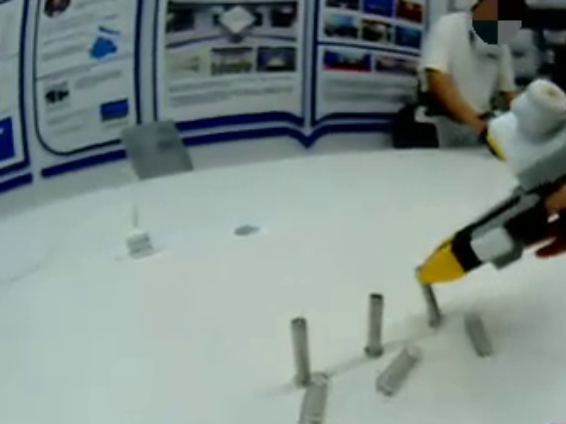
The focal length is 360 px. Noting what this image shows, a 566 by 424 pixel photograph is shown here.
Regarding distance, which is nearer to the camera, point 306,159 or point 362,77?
point 306,159

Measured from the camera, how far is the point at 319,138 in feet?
8.222

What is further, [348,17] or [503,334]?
[348,17]

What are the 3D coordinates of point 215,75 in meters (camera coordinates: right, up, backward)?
(-0.447, 0.846, -2.123)

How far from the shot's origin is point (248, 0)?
6.608 ft

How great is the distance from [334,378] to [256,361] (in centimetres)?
7.0

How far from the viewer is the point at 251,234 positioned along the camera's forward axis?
1.872ft

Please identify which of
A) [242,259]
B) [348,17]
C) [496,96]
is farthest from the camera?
[348,17]

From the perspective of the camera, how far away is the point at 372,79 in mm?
2479

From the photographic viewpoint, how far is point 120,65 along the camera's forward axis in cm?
188.3

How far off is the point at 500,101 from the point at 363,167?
1056 mm

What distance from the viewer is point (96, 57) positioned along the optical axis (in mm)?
1806

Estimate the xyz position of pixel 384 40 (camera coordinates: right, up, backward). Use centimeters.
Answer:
(67.2, 130.2, -239.9)

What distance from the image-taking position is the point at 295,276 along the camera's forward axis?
0.432 meters

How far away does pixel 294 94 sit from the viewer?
2.337m

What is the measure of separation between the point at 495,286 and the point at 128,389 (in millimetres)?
406

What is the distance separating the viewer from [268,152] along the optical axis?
2.418 metres

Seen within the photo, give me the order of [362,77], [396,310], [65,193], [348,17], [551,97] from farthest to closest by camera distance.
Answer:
[362,77], [348,17], [65,193], [396,310], [551,97]

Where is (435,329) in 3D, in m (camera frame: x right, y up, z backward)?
(0.143, -0.111, -0.307)

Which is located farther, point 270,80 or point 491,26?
point 270,80

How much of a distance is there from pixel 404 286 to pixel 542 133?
23.8cm

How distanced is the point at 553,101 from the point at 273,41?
223.5 cm

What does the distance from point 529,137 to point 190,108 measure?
7.037 ft
